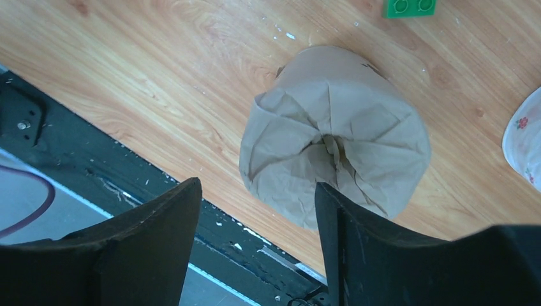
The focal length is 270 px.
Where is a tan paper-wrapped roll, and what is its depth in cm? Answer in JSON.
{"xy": [335, 132], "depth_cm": 14.5}
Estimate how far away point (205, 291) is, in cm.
43.2
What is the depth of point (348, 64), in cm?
17.0
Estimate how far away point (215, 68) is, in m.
0.258
